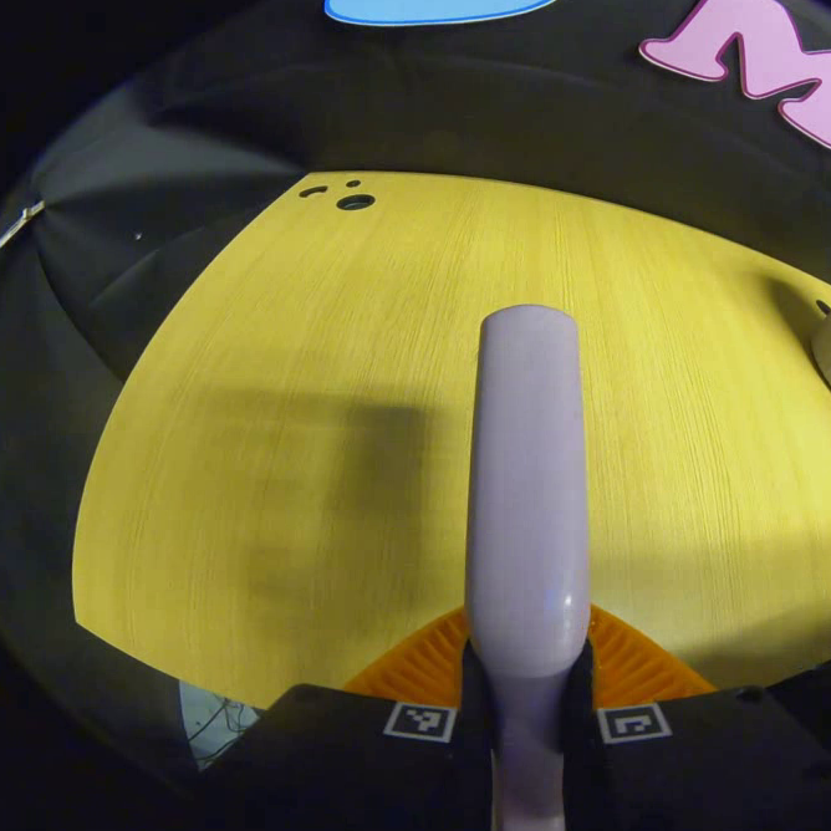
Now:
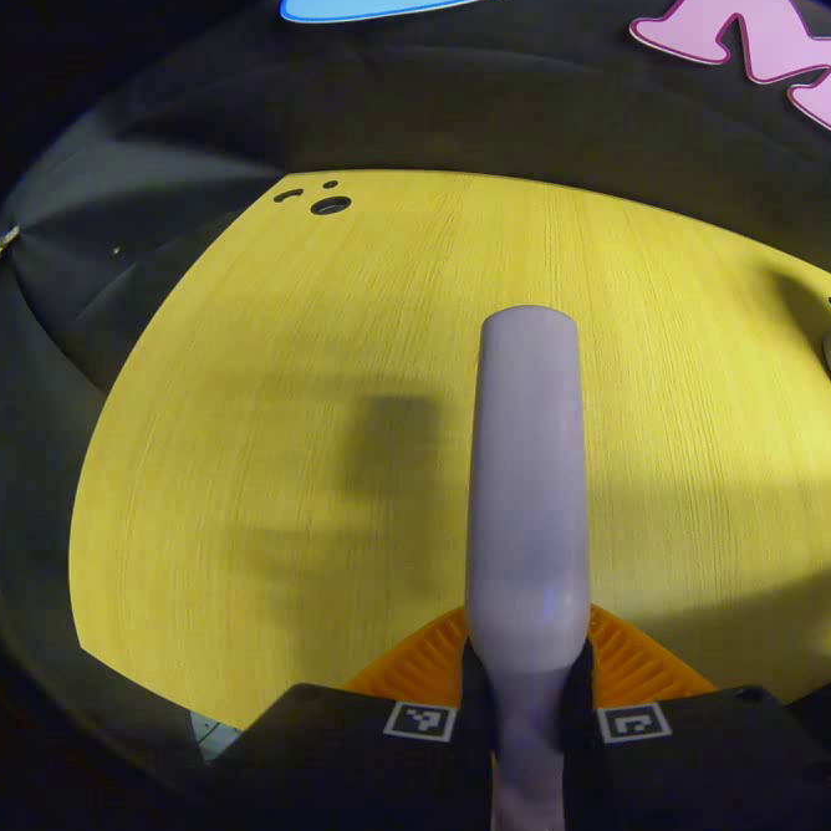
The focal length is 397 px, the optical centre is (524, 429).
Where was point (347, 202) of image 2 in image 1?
[371, 200]
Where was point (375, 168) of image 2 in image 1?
[395, 171]
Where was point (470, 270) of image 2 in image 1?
[487, 268]
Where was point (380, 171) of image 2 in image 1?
[400, 173]
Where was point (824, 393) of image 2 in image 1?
[814, 388]
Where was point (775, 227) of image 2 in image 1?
[767, 236]
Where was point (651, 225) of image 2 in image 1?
[651, 234]
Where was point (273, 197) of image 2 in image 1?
[298, 192]
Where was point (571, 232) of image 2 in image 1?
[578, 237]
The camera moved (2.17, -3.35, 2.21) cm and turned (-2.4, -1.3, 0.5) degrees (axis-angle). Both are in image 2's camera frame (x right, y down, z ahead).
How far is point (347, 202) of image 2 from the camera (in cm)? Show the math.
Match in image 1: (371, 200)
Lens distortion: too large to triangulate
Depth ≈ 40.7 cm
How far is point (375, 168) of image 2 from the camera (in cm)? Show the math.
Match in image 1: (395, 171)
Lens distortion: too large to triangulate
Depth ≈ 44.9 cm
